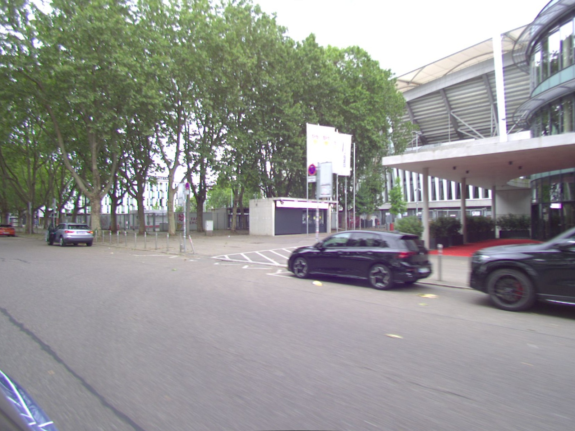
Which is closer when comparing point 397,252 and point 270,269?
point 397,252

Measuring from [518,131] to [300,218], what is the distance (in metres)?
51.0

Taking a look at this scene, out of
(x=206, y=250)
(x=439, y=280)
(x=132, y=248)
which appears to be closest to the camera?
(x=439, y=280)

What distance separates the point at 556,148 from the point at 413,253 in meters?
9.25

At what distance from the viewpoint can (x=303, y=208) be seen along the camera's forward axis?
121ft

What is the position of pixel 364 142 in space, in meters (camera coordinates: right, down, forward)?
(9.68, -8.93, 44.78)

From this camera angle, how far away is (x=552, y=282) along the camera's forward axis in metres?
6.04

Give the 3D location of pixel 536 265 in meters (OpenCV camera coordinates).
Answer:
(4.45, 0.87, 6.25)

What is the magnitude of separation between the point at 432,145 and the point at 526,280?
242 feet

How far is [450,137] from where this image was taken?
249ft

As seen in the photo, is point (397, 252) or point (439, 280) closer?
point (397, 252)

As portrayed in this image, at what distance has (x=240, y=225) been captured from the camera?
56122 millimetres

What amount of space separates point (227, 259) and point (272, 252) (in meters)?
3.54

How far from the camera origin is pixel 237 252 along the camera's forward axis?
19.8m

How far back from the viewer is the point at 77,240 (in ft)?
78.9

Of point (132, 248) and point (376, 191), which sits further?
point (376, 191)

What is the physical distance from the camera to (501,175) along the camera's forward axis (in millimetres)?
21133

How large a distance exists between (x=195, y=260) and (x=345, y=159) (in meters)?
22.9

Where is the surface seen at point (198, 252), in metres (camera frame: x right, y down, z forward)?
(-4.96, 2.01, 20.22)

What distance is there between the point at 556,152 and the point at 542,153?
0.46m

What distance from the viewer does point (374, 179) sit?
54.6 m

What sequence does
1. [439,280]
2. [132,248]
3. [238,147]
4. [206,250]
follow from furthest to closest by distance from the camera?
[238,147] > [132,248] > [206,250] > [439,280]

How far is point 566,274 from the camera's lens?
5.91m
